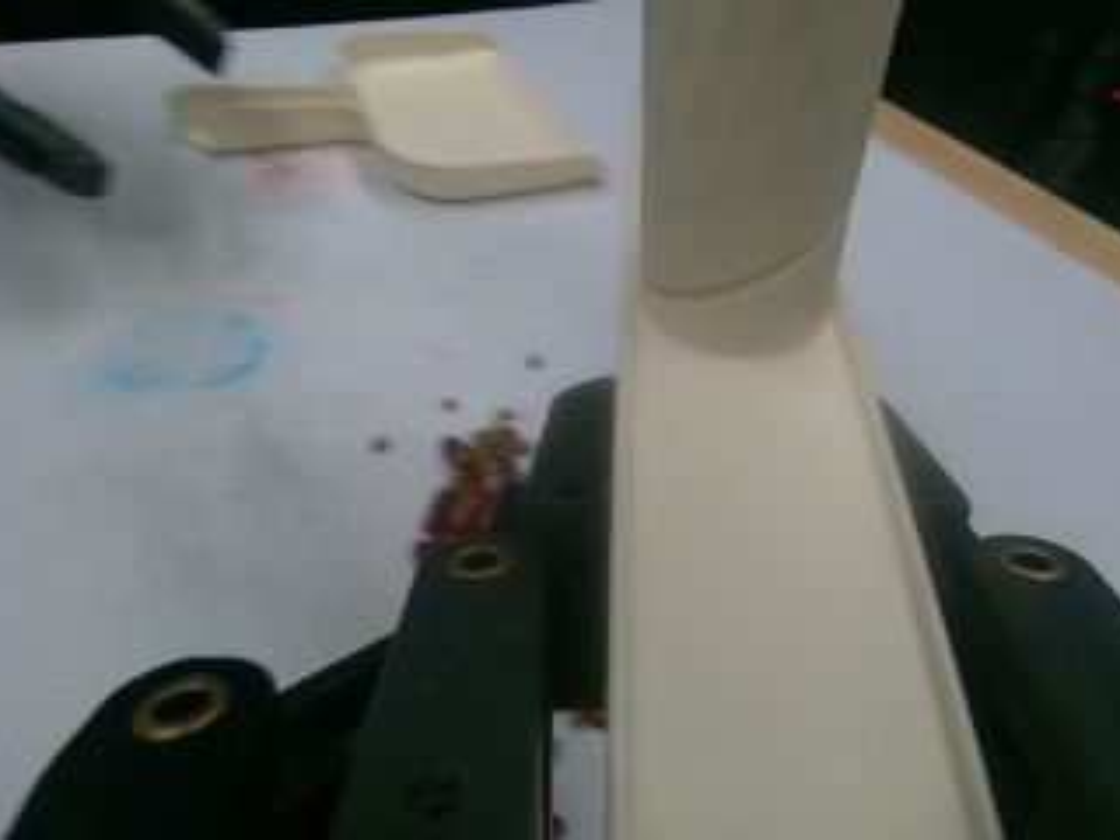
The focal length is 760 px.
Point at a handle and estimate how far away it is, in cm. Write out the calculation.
Location: (236, 117)
Edge pixels: (176, 119), (365, 119)
Size in the image = 365 - 176 = 189 px
True size ≈ 8.5 cm
Distance = focal length · true size / size in the image = 760 · 8.5 / 189 = 34.2 cm
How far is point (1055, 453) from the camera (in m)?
0.280
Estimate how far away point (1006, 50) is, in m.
1.517
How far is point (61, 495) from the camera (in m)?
0.216
